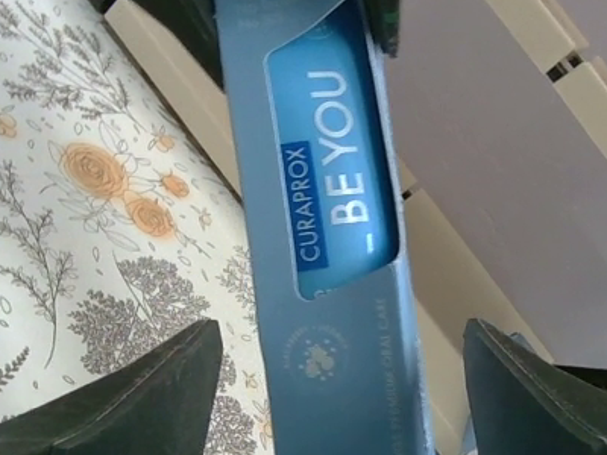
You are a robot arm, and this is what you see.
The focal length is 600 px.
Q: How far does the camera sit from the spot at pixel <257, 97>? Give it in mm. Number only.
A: 149
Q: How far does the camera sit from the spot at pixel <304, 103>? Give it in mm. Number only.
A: 148
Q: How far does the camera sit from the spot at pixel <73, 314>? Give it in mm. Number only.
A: 294
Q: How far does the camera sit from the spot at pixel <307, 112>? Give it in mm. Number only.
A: 148
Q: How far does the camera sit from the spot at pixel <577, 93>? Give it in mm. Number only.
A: 313
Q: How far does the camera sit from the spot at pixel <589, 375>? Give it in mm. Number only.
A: 522
